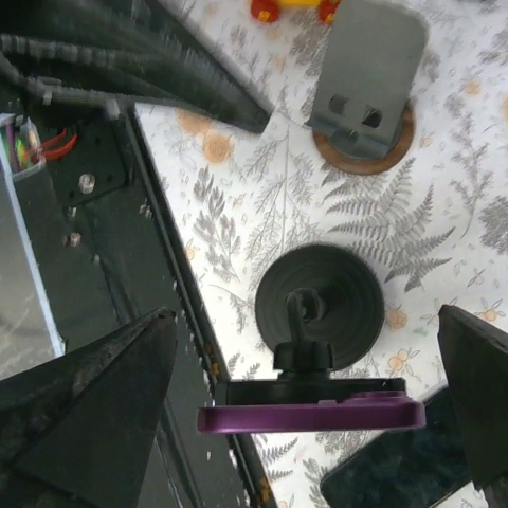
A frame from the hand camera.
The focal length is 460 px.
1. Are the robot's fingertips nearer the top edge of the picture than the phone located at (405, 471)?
yes
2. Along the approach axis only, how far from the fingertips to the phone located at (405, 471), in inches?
1.0 in
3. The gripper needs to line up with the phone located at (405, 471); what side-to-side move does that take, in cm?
right by 8.1 cm
